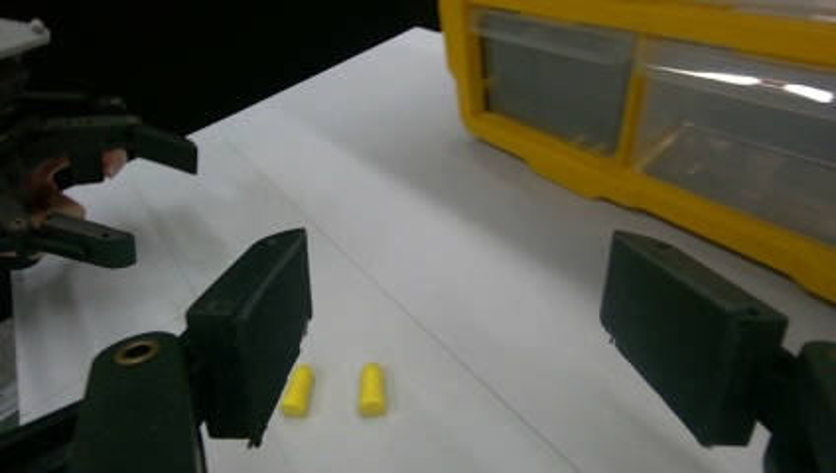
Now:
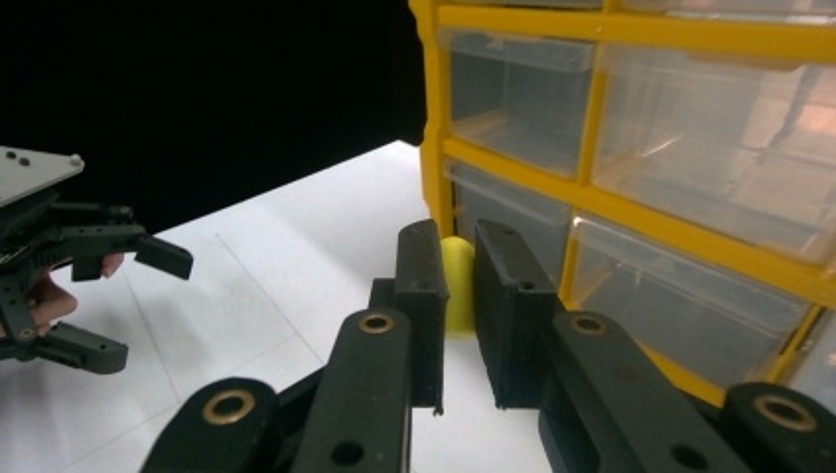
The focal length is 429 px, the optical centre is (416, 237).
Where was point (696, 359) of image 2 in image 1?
[791, 218]
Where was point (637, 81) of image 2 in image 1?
out of view
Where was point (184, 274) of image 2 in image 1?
[192, 169]
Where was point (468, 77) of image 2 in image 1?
out of view
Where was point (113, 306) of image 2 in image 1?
[127, 215]
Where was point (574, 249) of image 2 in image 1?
[636, 100]
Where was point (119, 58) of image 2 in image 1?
out of view
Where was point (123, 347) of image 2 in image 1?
[127, 235]
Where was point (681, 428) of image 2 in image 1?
on the gripper
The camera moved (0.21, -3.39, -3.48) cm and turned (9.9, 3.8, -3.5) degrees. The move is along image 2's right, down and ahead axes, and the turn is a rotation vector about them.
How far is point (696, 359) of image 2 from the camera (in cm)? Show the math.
Same point in image 1: (791, 218)
Lens distortion: small
With the camera's turn undone = (791, 218) rotated by (-9.9, -3.8, 3.5) degrees = (746, 313)
Disparity in x = 746 − 696 = 50 px
Pixels from centre = 746 − 416 = 330 px
Depth = (focal length × move right − pixels from centre × move ahead) ÷ disparity = (429 × 0.21 − 330 × (-3.48)) ÷ 50 = (90.09 − (-1148.4)) ÷ 50 = 1238.49 ÷ 50 = 24.8 cm
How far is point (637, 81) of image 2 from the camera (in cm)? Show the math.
Same point in image 1: out of view, so can't triangulate
Estimated depth ≈ 20.7 cm
